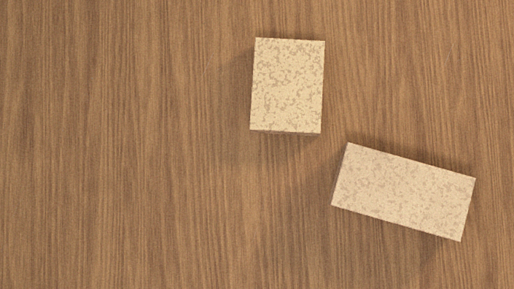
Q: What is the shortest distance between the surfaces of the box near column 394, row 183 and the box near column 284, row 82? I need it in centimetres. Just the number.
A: 2.4
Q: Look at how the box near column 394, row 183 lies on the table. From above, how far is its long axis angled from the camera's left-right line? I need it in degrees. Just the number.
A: 16
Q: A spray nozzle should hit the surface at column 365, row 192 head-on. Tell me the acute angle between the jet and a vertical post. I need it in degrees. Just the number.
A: 0
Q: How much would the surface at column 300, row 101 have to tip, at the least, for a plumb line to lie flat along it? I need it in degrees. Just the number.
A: 90
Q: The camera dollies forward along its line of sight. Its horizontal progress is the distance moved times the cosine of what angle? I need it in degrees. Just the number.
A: 85
